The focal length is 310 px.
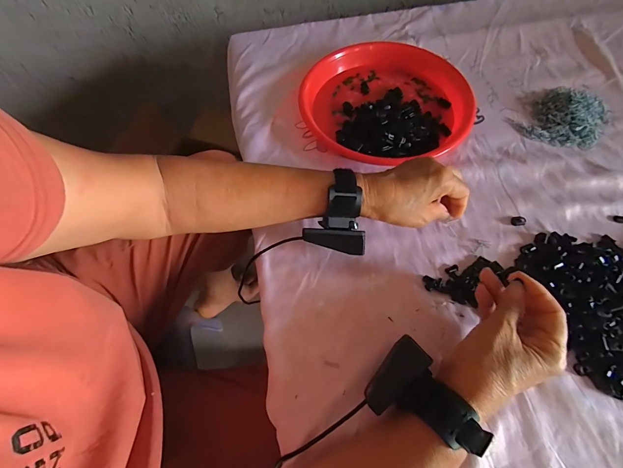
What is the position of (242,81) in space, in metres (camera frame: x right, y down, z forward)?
(-0.114, -0.253, 0.519)

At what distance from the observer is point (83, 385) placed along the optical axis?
0.235 m

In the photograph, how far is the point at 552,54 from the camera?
538 millimetres

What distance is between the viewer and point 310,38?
0.579m

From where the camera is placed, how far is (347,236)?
0.346 m

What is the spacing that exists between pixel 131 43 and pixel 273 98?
0.496 m

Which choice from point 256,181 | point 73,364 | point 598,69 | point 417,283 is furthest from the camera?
point 598,69

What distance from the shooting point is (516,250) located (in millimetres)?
377

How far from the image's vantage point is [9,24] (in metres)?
0.656

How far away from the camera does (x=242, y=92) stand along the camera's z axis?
0.509m

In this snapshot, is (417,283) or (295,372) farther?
(417,283)

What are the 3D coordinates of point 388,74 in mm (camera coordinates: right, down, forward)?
(129, -267, 521)

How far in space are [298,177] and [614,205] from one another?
41.2 centimetres

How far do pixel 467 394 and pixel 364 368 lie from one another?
0.323ft

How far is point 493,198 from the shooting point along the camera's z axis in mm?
413

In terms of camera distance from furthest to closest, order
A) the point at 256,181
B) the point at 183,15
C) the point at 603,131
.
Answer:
1. the point at 183,15
2. the point at 603,131
3. the point at 256,181

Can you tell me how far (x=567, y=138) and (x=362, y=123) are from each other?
29.6 centimetres

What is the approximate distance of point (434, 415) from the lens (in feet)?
0.837

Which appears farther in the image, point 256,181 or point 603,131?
point 603,131

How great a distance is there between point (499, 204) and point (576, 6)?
0.513 metres

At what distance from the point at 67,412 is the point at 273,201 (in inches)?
9.06

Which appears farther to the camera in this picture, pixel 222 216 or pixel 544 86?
pixel 544 86

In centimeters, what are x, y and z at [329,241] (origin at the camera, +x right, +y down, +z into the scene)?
(2.1, 0.9, 35.3)
